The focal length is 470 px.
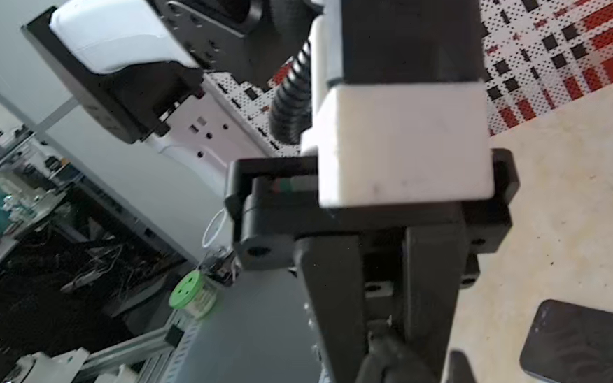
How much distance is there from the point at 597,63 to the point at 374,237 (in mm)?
647

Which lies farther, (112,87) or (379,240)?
(112,87)

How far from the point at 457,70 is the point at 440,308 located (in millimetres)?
85

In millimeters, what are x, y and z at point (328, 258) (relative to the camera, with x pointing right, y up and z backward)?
(8, -18, -148)

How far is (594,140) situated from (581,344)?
0.838 feet

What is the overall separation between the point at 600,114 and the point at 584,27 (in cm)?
13.4

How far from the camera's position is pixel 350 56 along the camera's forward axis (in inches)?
3.23

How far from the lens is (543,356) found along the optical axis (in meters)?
0.42

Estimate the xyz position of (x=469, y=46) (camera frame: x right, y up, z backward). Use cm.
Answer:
(3.1, 2.5, -8.1)

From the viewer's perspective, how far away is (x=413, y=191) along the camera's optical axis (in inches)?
3.31

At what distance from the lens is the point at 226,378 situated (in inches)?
30.12

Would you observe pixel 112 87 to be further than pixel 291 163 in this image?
Yes

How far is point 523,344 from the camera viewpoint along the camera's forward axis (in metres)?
0.45

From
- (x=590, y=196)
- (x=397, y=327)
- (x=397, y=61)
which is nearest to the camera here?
(x=397, y=61)

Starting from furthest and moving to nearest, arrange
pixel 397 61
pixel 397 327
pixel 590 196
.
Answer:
pixel 590 196 > pixel 397 327 > pixel 397 61

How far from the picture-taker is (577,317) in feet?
1.35

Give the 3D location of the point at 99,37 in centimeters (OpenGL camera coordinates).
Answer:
(-13.8, 10.3, -35.4)

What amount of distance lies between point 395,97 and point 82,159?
1101mm

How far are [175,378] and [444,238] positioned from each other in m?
0.80

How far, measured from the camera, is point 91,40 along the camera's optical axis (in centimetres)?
36.8

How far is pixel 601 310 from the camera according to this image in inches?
15.98

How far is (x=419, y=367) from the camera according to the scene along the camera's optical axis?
0.282 feet

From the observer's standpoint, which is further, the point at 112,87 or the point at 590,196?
the point at 590,196
